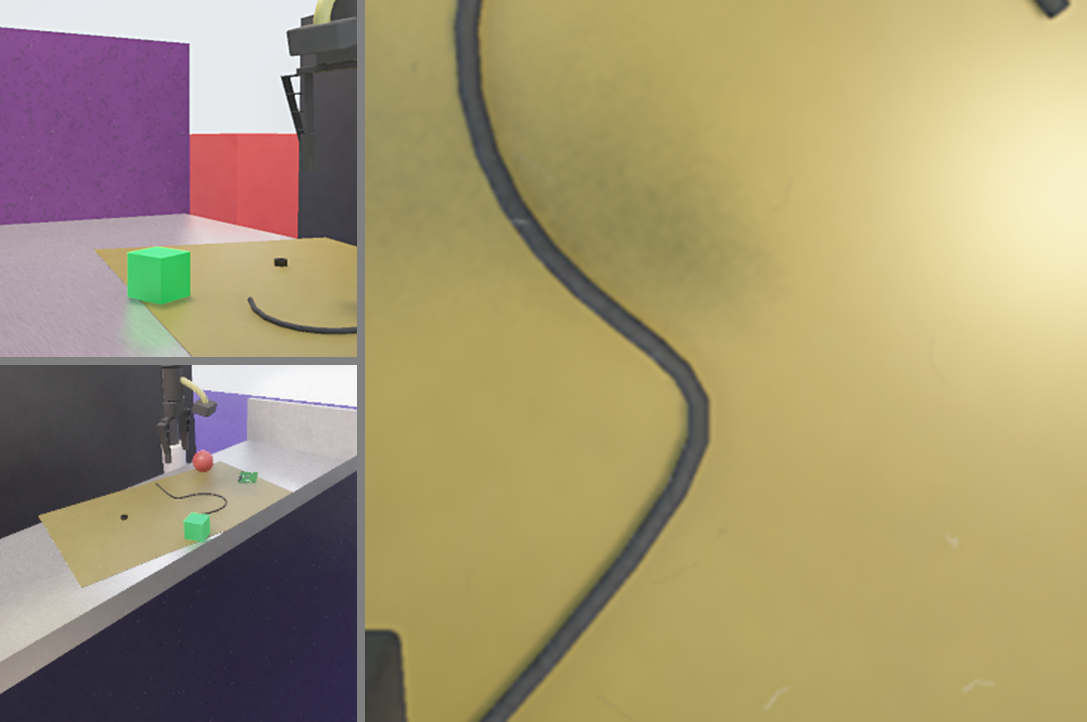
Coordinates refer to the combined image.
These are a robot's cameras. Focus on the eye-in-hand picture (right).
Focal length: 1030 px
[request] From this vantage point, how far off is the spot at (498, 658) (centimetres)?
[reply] around 27.0 cm
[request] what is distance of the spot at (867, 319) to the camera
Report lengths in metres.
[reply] around 0.242 m
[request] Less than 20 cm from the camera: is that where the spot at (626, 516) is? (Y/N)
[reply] N
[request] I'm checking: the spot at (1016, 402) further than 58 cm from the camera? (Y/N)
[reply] N
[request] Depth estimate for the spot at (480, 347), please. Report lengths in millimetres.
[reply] around 243 mm
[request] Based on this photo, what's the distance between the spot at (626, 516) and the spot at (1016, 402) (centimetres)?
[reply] around 9.9 cm
